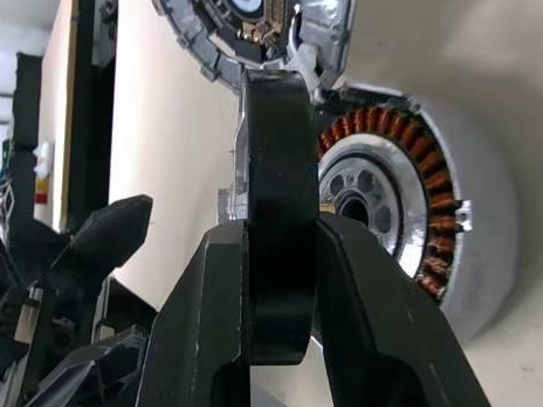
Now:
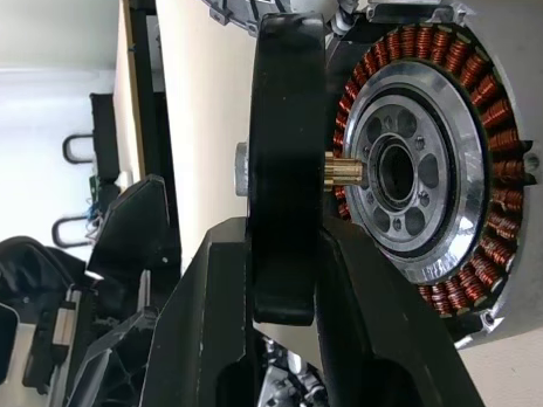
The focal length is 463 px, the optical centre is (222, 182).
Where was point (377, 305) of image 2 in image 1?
on the gripper
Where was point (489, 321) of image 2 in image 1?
hidden
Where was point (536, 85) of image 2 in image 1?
[465, 165]
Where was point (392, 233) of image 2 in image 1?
hidden
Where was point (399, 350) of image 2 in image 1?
on the gripper
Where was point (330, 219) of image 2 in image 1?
on the gripper
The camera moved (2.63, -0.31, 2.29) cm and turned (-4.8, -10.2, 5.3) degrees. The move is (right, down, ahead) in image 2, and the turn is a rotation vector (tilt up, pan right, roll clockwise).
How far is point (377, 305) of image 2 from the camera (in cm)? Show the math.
Same point in image 1: it moves with the camera, so can't triangulate
Estimated depth ≈ 6.8 cm
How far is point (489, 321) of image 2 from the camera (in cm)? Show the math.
Same point in image 1: hidden, so can't triangulate
Estimated depth ≈ 10.1 cm
